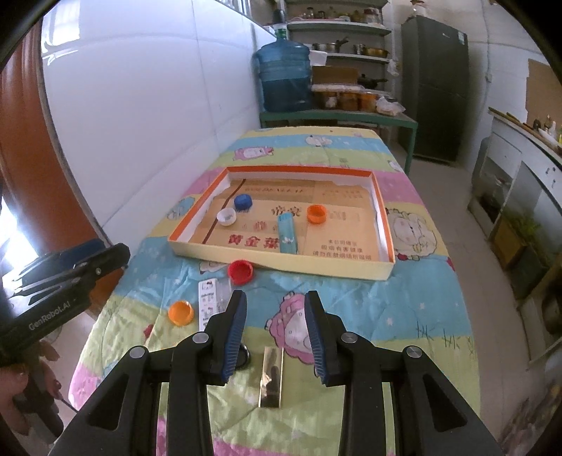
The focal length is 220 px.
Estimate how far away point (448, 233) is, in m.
0.972
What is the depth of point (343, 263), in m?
0.230
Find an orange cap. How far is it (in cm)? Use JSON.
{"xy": [316, 214], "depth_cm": 32.7}
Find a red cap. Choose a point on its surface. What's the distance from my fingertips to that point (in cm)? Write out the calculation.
Where the fingertips would meet: at (278, 299), depth ≈ 12.9 cm
Red cap: at (241, 271), depth ≈ 26.4 cm
Ahead = object depth - fingertip depth = 26.4 - 12.9 = 13.5 cm
Right of the fingertips ≈ -4.6 cm
Down from the fingertips ≈ 0.2 cm
Distance = sqrt(ahead^2 + right^2 + down^2) = sqrt(13.5^2 + (-4.6)^2 + 0.2^2) = 14.3 cm
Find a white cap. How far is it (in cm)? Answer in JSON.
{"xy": [227, 216], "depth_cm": 34.6}
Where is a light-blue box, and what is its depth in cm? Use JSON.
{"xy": [287, 233], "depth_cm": 29.1}
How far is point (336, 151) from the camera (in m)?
0.532
